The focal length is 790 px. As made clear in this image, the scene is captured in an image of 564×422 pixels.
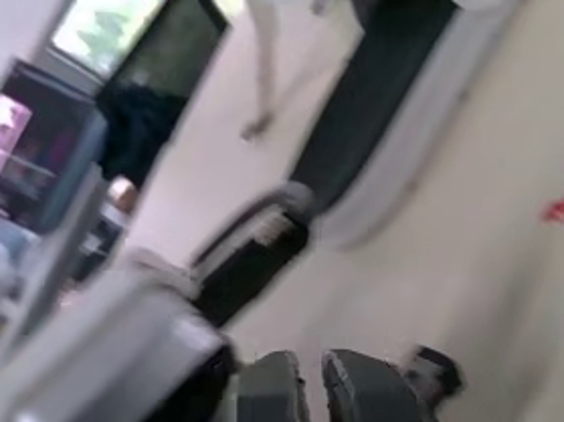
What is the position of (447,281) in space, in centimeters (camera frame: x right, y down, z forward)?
(5.8, 2.5, 27.8)

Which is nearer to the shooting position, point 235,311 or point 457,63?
point 235,311

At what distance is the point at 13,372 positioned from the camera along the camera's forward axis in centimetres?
15.8

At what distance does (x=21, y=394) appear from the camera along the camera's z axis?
15.2 cm

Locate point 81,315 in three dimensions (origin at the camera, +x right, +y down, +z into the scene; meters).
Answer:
(-0.041, 0.022, 0.160)

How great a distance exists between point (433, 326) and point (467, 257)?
0.027 m

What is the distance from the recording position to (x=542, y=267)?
24.1cm

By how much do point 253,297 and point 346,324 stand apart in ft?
0.302

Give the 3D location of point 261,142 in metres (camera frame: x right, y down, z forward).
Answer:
(-0.014, -0.044, 0.537)

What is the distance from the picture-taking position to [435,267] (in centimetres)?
28.9

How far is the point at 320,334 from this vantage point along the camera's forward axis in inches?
13.08

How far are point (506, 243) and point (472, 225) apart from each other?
0.96 inches

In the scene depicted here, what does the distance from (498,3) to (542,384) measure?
179 millimetres

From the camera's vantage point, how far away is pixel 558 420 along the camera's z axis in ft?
0.663

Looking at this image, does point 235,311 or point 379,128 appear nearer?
point 235,311

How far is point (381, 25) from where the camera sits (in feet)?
1.323

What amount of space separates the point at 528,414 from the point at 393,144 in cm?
14.8

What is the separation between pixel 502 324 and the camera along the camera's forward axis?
0.242m

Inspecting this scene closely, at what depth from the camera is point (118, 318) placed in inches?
6.22

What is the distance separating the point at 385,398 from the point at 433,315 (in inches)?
7.76
